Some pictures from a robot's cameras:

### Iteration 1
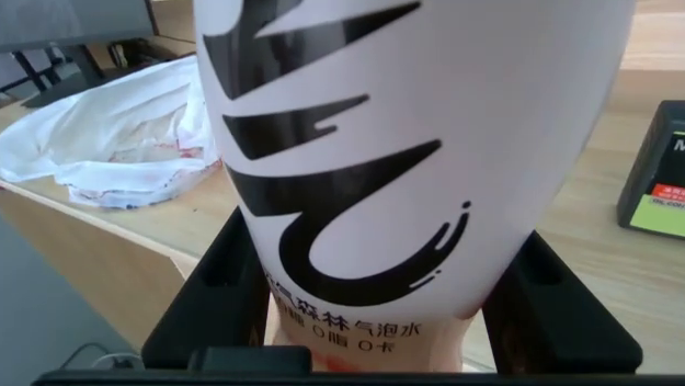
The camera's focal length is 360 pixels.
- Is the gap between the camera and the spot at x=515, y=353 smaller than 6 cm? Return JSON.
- {"result": false}

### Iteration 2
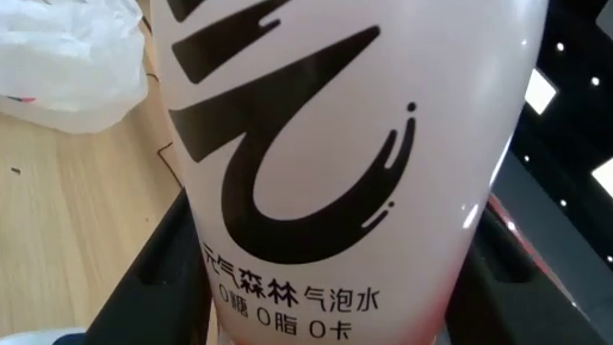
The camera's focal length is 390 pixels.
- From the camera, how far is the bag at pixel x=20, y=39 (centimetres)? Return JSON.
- {"result_cm": 21.2}
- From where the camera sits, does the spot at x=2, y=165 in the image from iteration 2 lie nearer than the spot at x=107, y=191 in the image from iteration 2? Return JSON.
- {"result": true}
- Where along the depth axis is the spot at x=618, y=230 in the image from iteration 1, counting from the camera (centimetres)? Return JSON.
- {"result_cm": 30.1}
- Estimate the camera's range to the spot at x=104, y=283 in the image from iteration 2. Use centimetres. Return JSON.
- {"result_cm": 24.3}
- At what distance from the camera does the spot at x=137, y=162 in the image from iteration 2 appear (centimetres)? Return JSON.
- {"result_cm": 39.0}
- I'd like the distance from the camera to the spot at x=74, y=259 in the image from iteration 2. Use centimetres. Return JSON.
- {"result_cm": 23.0}
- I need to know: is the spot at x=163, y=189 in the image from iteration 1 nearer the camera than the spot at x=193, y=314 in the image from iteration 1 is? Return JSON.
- {"result": false}
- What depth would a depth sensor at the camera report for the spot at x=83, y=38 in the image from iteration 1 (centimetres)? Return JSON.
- {"result_cm": 68.9}
